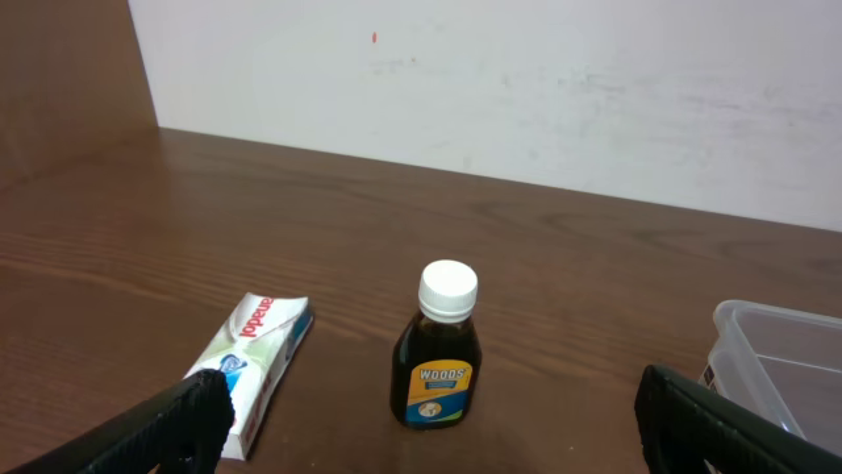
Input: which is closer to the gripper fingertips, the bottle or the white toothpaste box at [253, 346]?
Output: bottle
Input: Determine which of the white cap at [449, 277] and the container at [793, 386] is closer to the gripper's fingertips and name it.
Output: white cap
